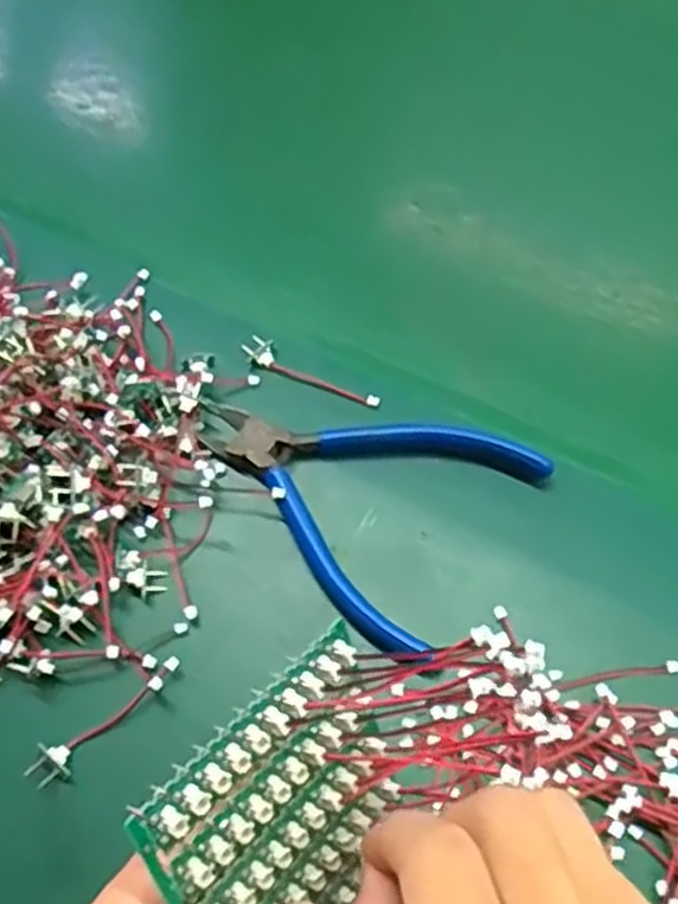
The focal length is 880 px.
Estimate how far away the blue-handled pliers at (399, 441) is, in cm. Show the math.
Edge pixels: (210, 445), (550, 479)
Actual size parallel to the image plane ~ 14.3 cm
Size in pixels = sqrt((550 - 210)**2 + (479 - 445)**2) = 342 px
Depth = focal length * actual size / size in pixels = 880 * 14.3 / 342 = 36.8 cm
